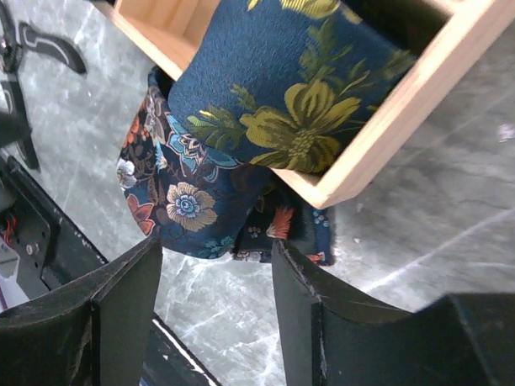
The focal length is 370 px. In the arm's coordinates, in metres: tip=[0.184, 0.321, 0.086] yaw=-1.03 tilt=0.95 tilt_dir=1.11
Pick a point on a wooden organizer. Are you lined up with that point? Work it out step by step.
Wooden organizer: pixel (165, 24)
Going straight down, the gripper lands at: (285, 225)
Gap right in the picture ~ -0.074 m
Gap up in the picture ~ 0.114 m
Picture right, in the arm's axes = (cos(yaw), sin(yaw)) = (cos(-1.03), sin(-1.03)) = (0.515, -0.857)
Picture up, in the arm's axes = (-sin(yaw), cos(yaw)) = (0.857, 0.515)
Move = gap right * picture right + gap up * picture up = -0.074 * (0.515, -0.857) + 0.114 * (0.857, 0.515) = (0.060, 0.122) m
New position = tip + move = (0.184, 0.321) + (0.060, 0.122) = (0.244, 0.443) m
Distance to move = sqrt(0.060**2 + 0.122**2) = 0.136 m
Lined up (within 0.02 m)? 0.136 >= 0.02, so no
